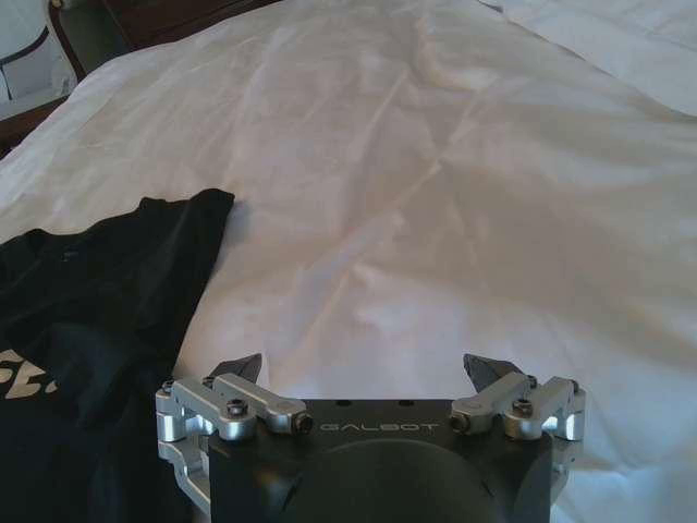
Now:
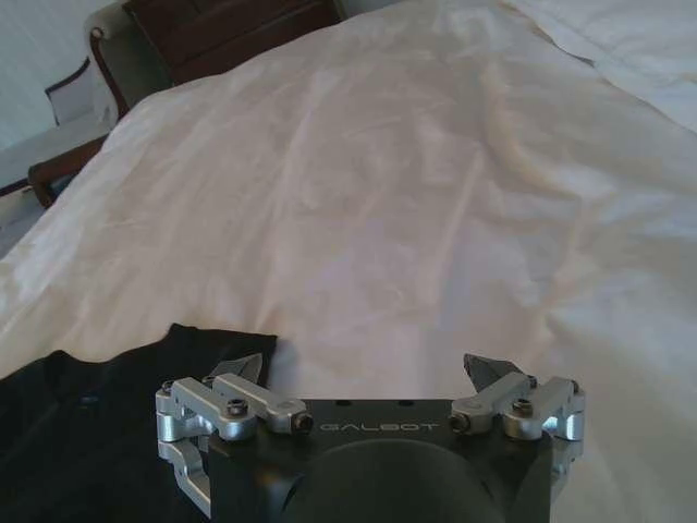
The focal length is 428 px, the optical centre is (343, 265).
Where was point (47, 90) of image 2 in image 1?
[1, 63]
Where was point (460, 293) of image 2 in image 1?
[379, 153]
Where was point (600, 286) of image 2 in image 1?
[478, 135]
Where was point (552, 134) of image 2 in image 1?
[462, 54]
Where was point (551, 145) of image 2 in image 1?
[460, 60]
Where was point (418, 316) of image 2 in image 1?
[347, 170]
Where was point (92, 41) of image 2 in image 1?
[51, 11]
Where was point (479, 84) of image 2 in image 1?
[412, 27]
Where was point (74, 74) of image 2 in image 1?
[31, 46]
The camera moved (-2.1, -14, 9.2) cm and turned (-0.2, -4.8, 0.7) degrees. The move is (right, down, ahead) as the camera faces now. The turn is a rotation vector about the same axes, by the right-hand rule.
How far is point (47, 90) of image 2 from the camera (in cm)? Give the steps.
In image 1: (1, 63)
Lens distortion: small
Corrected for the turn = (1, 63) rotated by (0.2, 4.8, -0.7) degrees = (53, 77)
Disparity in y = 77 − 90 = -13 px
Pixels from centre = 77 − 265 = -188 px
Depth = (focal length × move down − pixels from centre × move ahead) / disparity = (428 × (-14) − (-188) × 9.2) / (-13) = (-5992 − (-1729.6)) / (-13) = -4262.4 / (-13) = 327.9 cm
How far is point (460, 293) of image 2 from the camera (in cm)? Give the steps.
In image 1: (379, 153)
Lens distortion: small
Corrected for the turn = (379, 153) rotated by (0.2, 4.8, -0.7) degrees = (414, 150)
Disparity in y = 150 − 293 = -143 px
Pixels from centre = 150 − 265 = -115 px
Depth = (focal length × move down − pixels from centre × move ahead) / disparity = (428 × (-14) − (-115) × 9.2) / (-143) = (-5992 − (-1058)) / (-143) = -4934 / (-143) = 34.5 cm
